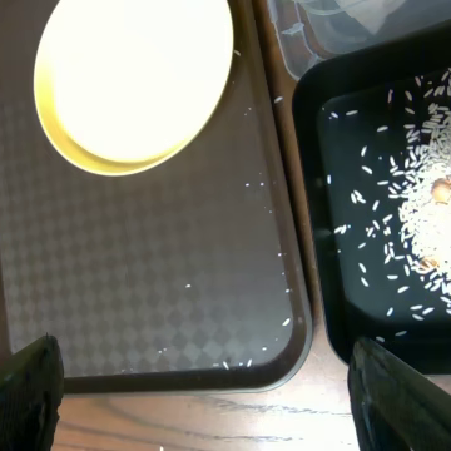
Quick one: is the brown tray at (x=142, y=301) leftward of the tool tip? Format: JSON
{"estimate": true}

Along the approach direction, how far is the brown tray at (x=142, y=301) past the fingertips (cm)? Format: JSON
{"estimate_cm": 20.0}

